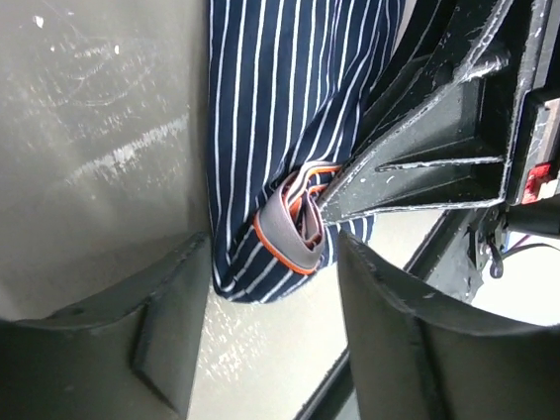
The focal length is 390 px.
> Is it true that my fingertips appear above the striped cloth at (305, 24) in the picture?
No.
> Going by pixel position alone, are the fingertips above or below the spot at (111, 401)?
The fingertips appear above the spot at (111, 401) in the frame.
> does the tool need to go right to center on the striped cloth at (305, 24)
yes
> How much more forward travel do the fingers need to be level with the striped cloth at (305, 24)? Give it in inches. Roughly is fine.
About 2 in along the axis.
